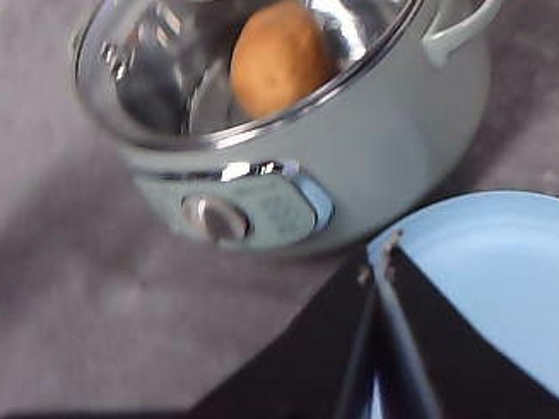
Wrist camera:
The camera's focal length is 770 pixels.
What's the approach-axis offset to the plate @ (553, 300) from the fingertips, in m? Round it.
0.24 m.
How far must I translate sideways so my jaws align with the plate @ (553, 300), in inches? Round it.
4 in to the right.
